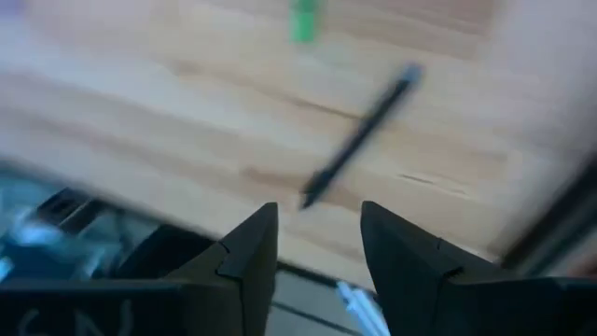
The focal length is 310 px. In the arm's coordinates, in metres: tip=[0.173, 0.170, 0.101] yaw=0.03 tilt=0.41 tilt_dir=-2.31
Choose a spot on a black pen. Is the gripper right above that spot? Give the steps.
Black pen: at (318, 185)
Going straight down, the gripper lands at: (365, 93)
Error right in the image: about -0.026 m
Error up in the image: about -0.081 m
Image right, in the arm's axes = (cos(yaw), sin(yaw)) = (cos(0.03), sin(0.03)) = (1.000, 0.030)
Image up, in the arm's axes = (-sin(yaw), cos(yaw)) = (-0.030, 1.000)
Move = error right * image right + error up * image up = -0.026 * (1.000, 0.030) + (-0.081) * (-0.030, 1.000) = (-0.024, -0.082) m
Target = tip + move = (0.173, 0.170) + (-0.024, -0.082) = (0.149, 0.088) m
Distance to move = sqrt((-0.024)^2 + (-0.082)^2) = 0.085 m
Lined up (within 0.02 m)? 0.085 >= 0.02, so no
